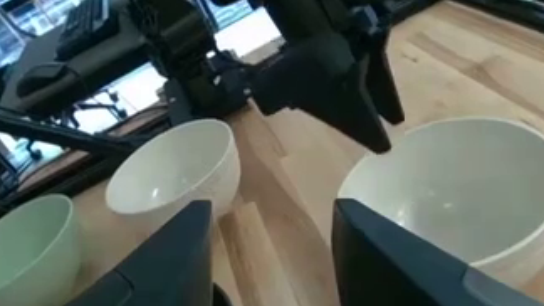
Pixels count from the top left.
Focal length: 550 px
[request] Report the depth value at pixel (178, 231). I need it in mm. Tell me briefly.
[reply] Measured from the camera, pixel (178, 231) is 88 mm away.
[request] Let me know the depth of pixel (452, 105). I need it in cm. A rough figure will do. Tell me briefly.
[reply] Pixel (452, 105) appears at a camera distance of 58 cm.
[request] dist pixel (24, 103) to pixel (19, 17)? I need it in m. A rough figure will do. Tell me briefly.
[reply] distance from pixel (24, 103) to pixel (19, 17) is roughly 2.89 m
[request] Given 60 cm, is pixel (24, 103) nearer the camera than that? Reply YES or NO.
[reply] NO
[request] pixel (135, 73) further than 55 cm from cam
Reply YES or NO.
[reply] YES
